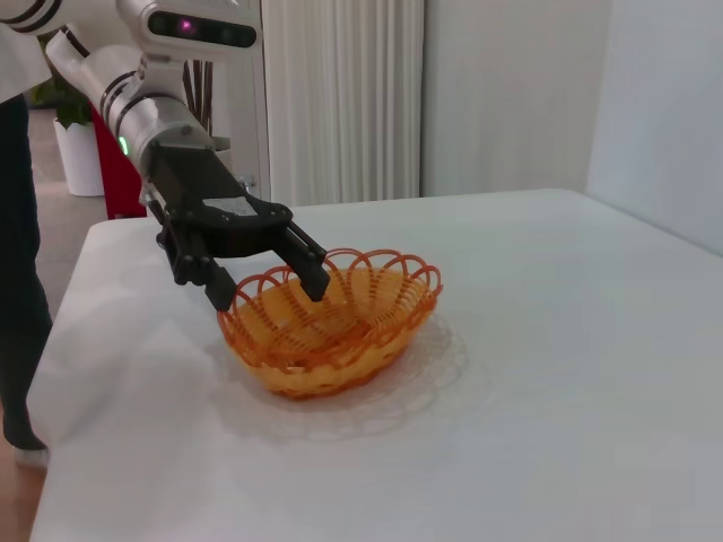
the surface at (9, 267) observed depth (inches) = 48.8
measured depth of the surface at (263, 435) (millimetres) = 386
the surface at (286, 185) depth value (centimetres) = 167.5
